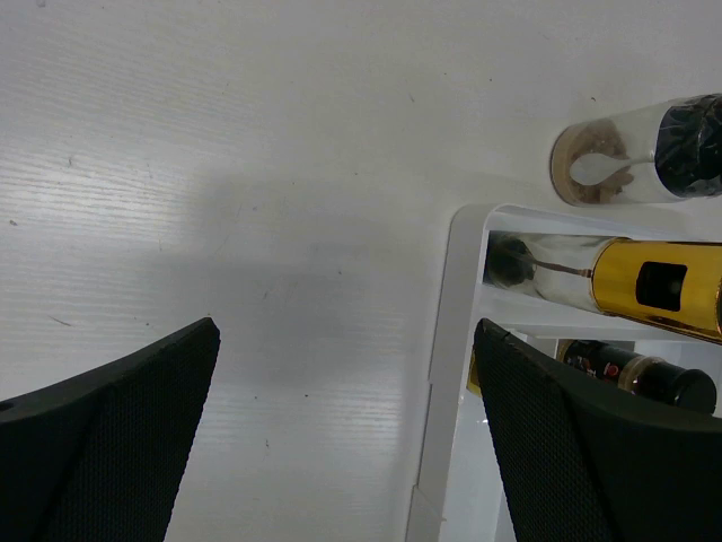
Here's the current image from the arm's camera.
The spot at [178, 195] is how far from the camera? Round it.
26 centimetres.

The spot at [593, 506] is how far from the camera? Round it.
7 centimetres.

The spot at [306, 411] is how far from the camera? Round it.
30 centimetres.

The spot at [279, 171] is how far from the camera? Round it.
28 centimetres.

